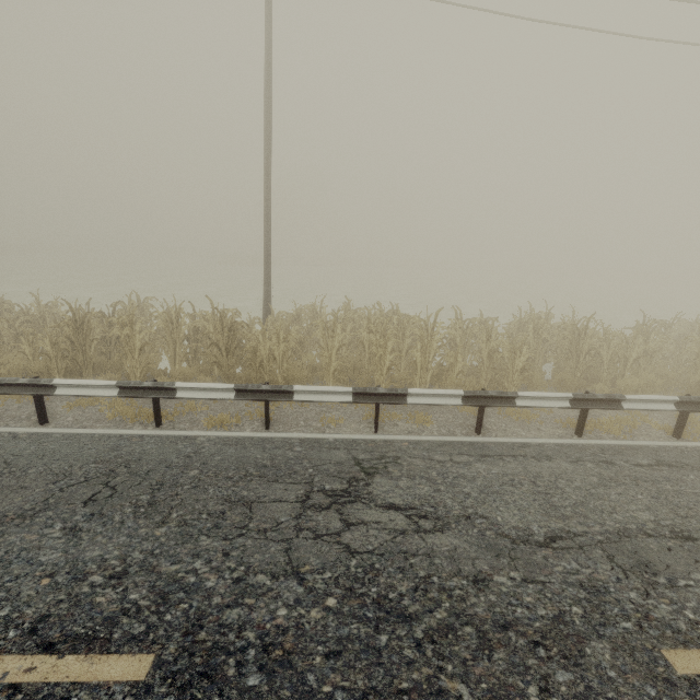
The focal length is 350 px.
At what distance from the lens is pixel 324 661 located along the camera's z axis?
2.72 meters

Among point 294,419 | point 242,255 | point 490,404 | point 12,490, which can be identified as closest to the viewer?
point 12,490

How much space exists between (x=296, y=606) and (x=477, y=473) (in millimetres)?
3223

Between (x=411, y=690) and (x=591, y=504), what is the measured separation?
3478 millimetres

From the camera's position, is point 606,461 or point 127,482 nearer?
point 127,482

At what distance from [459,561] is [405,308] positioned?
2082 cm

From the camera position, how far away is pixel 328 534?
3943mm

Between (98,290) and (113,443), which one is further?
(98,290)

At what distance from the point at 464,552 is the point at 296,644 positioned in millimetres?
1927

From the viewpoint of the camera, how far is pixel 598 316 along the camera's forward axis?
78.9ft

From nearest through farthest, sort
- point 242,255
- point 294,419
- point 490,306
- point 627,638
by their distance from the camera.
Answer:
point 627,638
point 294,419
point 490,306
point 242,255

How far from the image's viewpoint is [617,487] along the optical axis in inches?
199

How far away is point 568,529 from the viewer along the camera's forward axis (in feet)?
13.7

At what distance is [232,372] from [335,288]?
2787 cm

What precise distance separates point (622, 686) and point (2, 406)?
10154 millimetres

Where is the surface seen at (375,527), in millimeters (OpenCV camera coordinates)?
(299, 2067, 4070)

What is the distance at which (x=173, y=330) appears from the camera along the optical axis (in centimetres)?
888

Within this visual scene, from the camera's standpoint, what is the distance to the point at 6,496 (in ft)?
14.1

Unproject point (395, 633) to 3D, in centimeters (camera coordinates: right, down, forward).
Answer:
(38, 239, 294)

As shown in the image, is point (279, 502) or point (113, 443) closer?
point (279, 502)

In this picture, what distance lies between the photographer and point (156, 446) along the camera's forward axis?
5.58 metres

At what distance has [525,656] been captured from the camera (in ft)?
9.24

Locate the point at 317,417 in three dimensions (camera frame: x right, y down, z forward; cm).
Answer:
(-66, 138, 720)
